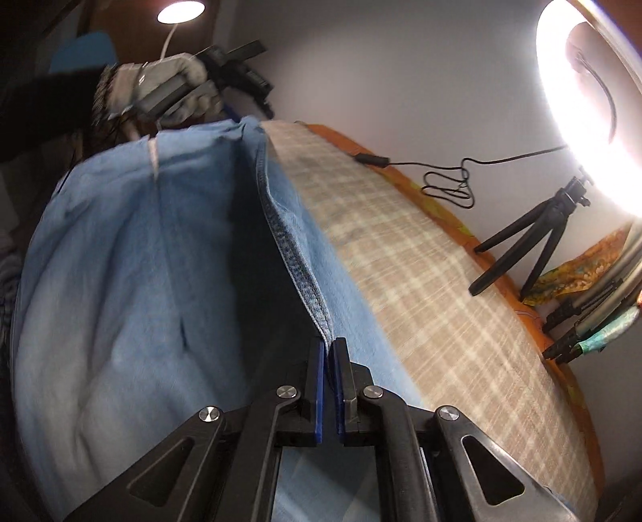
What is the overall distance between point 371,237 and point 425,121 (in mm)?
285

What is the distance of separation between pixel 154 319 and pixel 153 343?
0.062ft

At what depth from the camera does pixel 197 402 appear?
0.424ft

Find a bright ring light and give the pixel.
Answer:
[593, 100]

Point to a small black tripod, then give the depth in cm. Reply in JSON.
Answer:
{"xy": [529, 237], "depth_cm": 20.7}

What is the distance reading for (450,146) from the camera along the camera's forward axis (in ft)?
1.078

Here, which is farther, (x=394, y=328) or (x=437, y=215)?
(x=437, y=215)

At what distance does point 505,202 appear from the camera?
286 millimetres

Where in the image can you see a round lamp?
(180, 10)

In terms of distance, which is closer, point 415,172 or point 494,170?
point 494,170

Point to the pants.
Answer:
(120, 281)

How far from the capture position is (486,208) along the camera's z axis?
1.036 feet

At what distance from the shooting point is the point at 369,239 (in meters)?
0.244

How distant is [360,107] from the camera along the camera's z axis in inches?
17.32

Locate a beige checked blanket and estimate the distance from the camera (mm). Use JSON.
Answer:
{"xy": [441, 304], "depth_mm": 213}

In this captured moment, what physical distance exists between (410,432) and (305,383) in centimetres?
4.1

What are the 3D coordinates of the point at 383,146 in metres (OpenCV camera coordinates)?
(0.120, -0.263, 0.434)

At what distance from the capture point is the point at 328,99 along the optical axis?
0.498 metres

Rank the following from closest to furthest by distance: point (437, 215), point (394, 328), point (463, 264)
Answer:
point (394, 328) < point (463, 264) < point (437, 215)

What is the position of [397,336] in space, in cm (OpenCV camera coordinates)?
(5.6, 4.4, 17.8)

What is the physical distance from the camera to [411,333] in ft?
0.598

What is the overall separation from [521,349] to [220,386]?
11.99 inches
